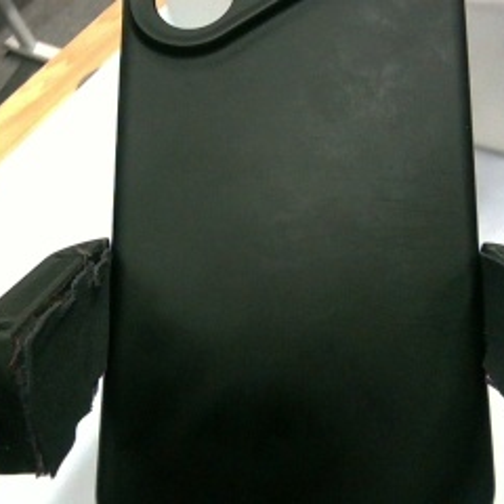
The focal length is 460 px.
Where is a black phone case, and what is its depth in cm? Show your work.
Location: (295, 383)
Endpoints: (114, 251), (475, 251)
Span in the image = 475 - 114 = 361 px
Physical span ≈ 6.9 cm
Depth = focal length * physical span / span in the image = 460 * 6.9 / 361 = 8.8 cm
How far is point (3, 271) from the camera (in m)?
0.296
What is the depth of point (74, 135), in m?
0.357
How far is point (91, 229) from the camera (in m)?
0.301
